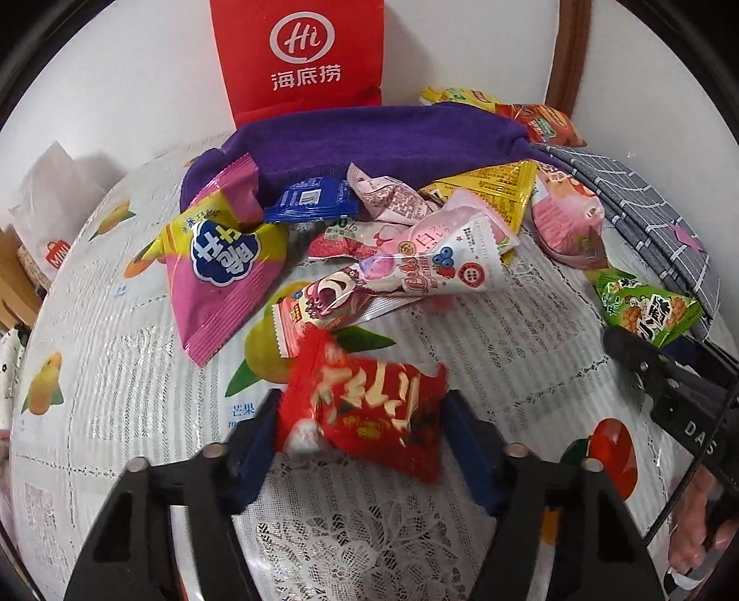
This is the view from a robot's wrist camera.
Operator: So how far is pixel column 565, row 410 from pixel column 482, row 487 in centimeters? Leave out the unit.
Robot: 8.5
Operator: Next: pixel column 221, row 395 or pixel column 348, row 563, which is closer to the camera?
Robot: pixel column 348, row 563
Operator: If I drew a straight line from pixel column 290, row 486 to pixel column 351, row 336, how long would it be in centimeters? Leave out the unit.
Robot: 7.9
Operator: Say whether pixel column 171, row 126 sits closer to the lens than pixel column 351, row 336 does.
Robot: No
Operator: What's the distance to pixel column 290, row 486 from the camera position in centimeters? Leave out the unit.
Robot: 10.2
